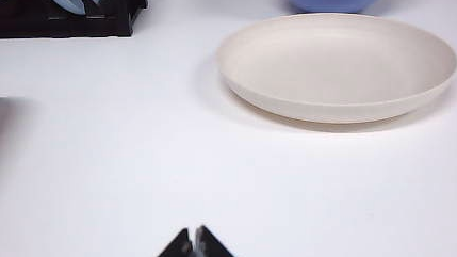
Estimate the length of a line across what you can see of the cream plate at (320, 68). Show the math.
True size ≈ 18.9 cm
Edges: (219, 68), (456, 68)
Size in pixels = 456 − 219 = 237 px
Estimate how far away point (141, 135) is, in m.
0.383
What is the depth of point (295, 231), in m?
0.284
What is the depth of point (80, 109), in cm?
42.7
